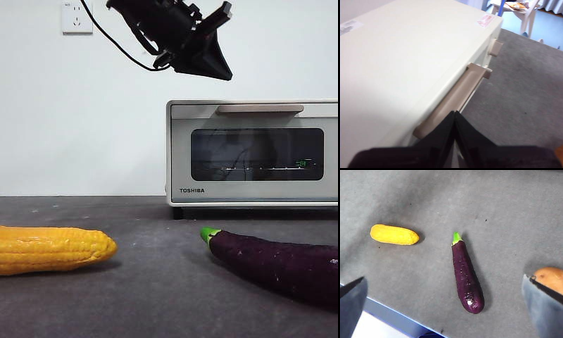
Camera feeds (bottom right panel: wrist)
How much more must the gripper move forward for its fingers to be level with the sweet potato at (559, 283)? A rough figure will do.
Around 18 centimetres forward.
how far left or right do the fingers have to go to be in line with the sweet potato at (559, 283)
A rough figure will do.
17 centimetres right or so.
